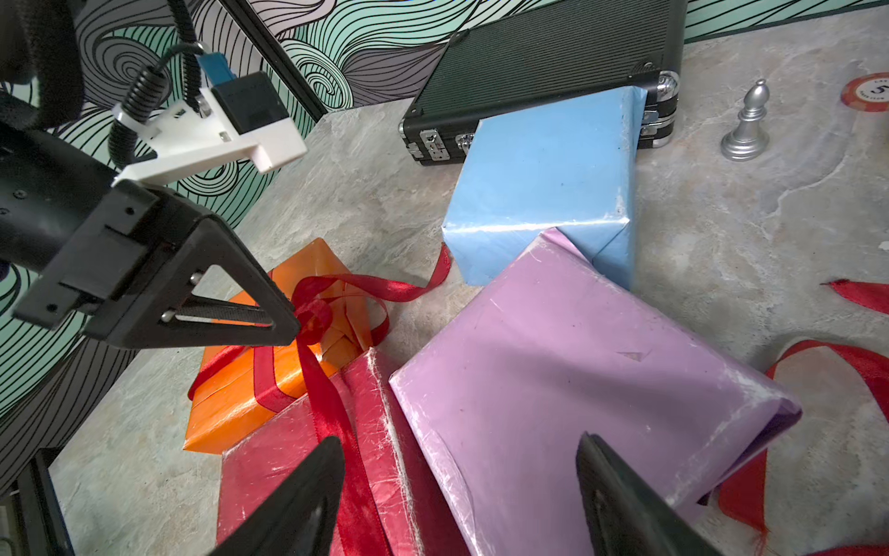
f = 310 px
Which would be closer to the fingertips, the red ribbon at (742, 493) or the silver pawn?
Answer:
the red ribbon
